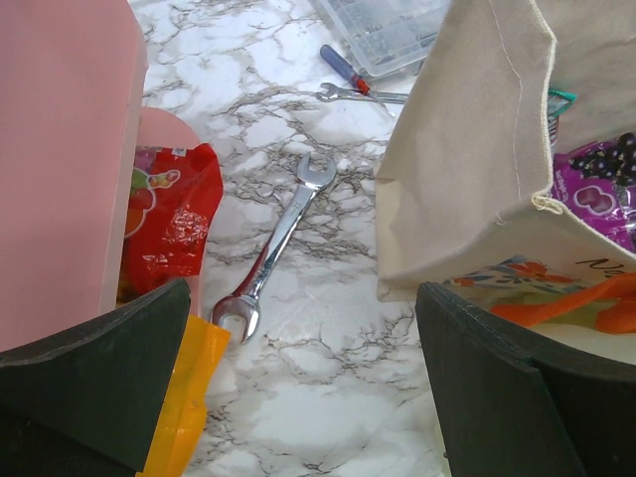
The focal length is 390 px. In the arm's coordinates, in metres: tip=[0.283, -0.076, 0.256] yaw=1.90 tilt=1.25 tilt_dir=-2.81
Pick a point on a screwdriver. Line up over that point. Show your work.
Screwdriver: pixel (330, 55)
Where the gripper would land: (316, 354)
Offset right in the picture ≈ 0.017 m
Offset up in the picture ≈ 0.355 m
Picture right, in the arm's axes = (cos(yaw), sin(yaw)) = (cos(1.90), sin(1.90)) = (-0.323, 0.946)
Picture up, in the arm's axes = (-sin(yaw), cos(yaw)) = (-0.946, -0.323)
Move = offset right · picture right + offset up · picture up = 0.017 · (-0.323, 0.946) + 0.355 · (-0.946, -0.323) = (-0.341, -0.099) m
Goal = tip + move = (0.283, -0.076) + (-0.341, -0.099) = (-0.058, -0.175) m
Distance to move = √((-0.341)² + (-0.099)²) = 0.355 m
Already lined up (within 0.02 m)? 0.355 ≥ 0.02, so no
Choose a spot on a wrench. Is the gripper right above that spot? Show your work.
Wrench: pixel (239, 303)
Where the gripper would land: (316, 354)
Offset right in the picture ≈ -0.075 m
Offset up in the picture ≈ 0.047 m
Picture right, in the arm's axes = (cos(yaw), sin(yaw)) = (cos(1.90), sin(1.90)) = (-0.323, 0.946)
Picture up, in the arm's axes = (-sin(yaw), cos(yaw)) = (-0.946, -0.323)
Move = offset right · picture right + offset up · picture up = -0.075 · (-0.323, 0.946) + 0.047 · (-0.946, -0.323) = (-0.020, -0.086) m
Goal = tip + move = (0.283, -0.076) + (-0.020, -0.086) = (0.263, -0.162) m
Distance to move = √((-0.020)² + (-0.086)²) = 0.088 m
Lined up (within 0.02 m)? 0.088 ≥ 0.02, so no
